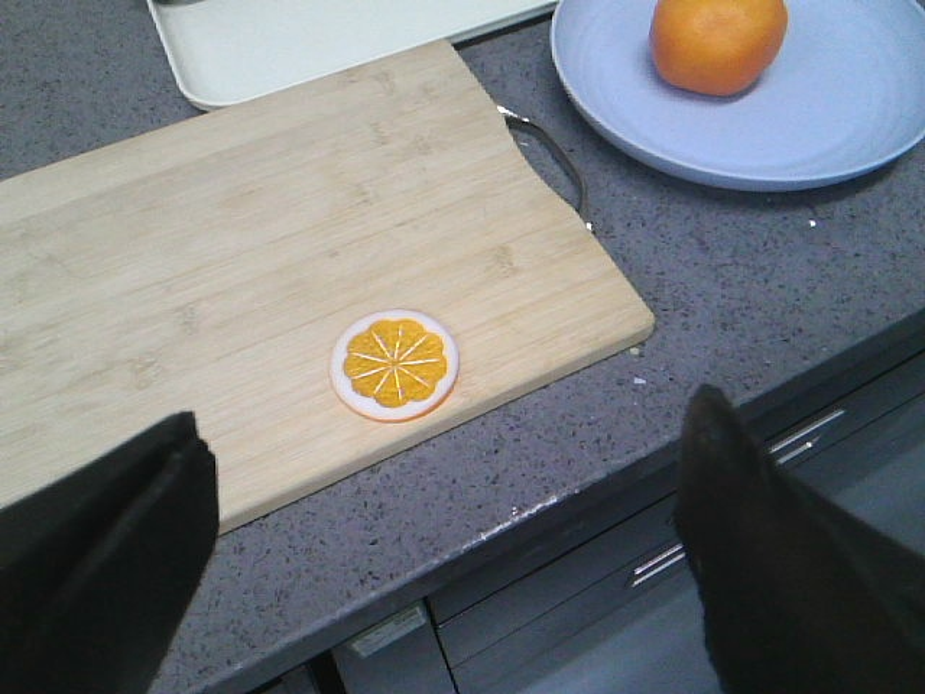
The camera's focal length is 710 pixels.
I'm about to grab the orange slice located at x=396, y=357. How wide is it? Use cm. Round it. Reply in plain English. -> roughly 6 centimetres
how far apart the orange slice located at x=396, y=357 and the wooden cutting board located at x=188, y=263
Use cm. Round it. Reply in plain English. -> 12 centimetres
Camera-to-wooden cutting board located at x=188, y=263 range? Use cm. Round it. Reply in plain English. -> The camera is 36 centimetres from the wooden cutting board located at x=188, y=263.
